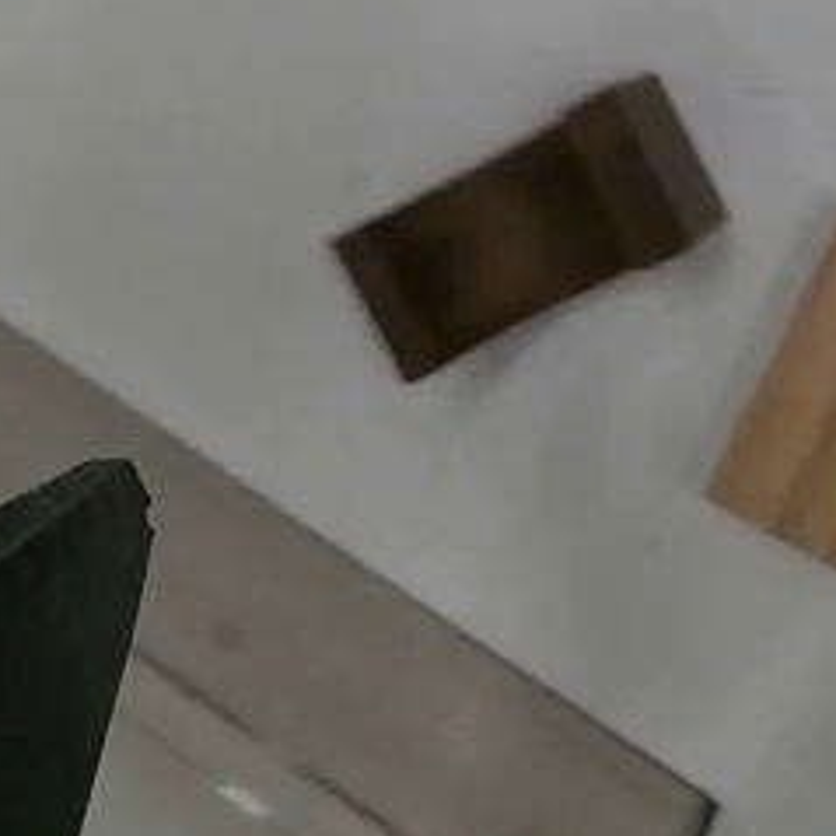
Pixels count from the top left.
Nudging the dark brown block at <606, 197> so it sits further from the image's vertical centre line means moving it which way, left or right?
right
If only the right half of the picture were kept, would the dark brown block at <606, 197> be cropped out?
no
